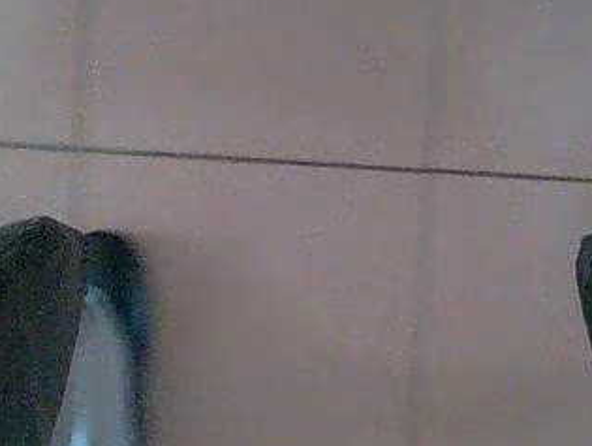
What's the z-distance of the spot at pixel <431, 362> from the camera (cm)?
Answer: 66cm
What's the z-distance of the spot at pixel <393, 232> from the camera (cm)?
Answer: 65cm
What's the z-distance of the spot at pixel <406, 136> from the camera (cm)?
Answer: 65cm
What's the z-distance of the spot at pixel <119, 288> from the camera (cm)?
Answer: 63cm
